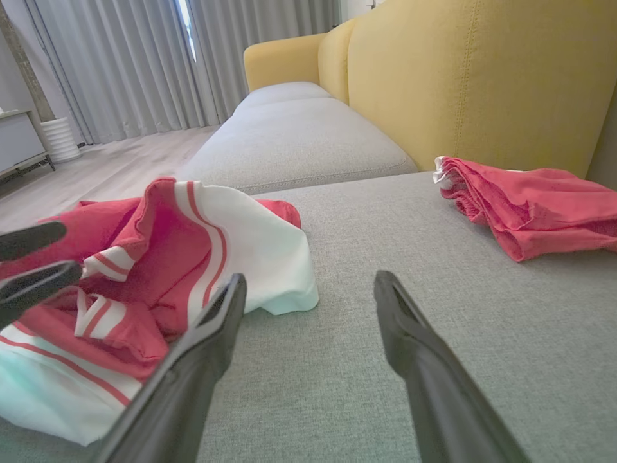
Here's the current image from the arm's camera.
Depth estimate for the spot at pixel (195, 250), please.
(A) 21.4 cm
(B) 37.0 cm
A

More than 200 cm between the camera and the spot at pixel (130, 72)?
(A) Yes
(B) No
A

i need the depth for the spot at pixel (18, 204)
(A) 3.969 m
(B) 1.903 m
B

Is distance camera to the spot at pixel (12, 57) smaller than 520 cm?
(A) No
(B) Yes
B

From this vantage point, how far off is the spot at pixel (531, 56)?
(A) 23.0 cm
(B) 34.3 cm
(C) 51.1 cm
C

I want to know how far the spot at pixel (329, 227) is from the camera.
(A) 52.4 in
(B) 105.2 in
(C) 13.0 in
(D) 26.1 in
C

